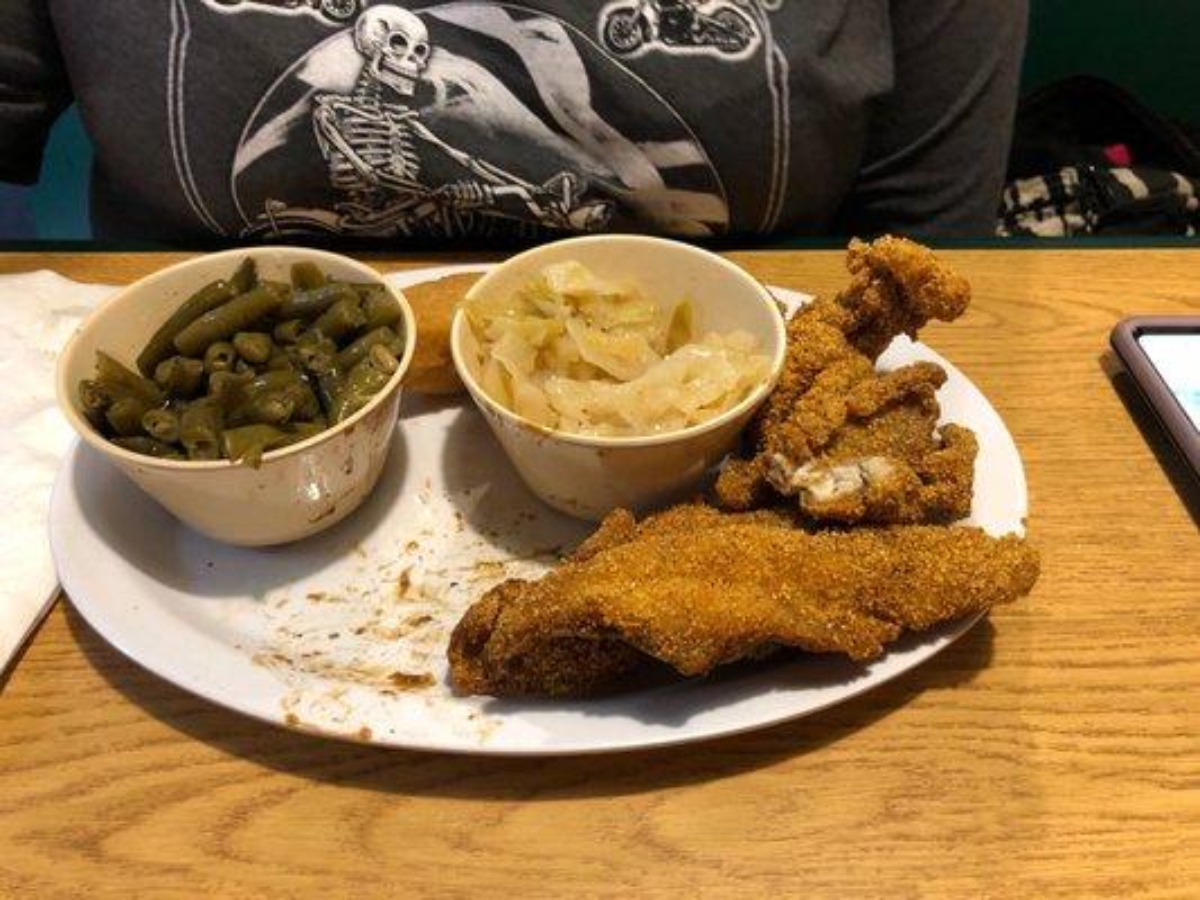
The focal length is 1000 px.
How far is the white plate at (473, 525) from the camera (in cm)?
29.5
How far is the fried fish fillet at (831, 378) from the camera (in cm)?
30.9
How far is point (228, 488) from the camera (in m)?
0.298
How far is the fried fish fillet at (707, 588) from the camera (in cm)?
26.2
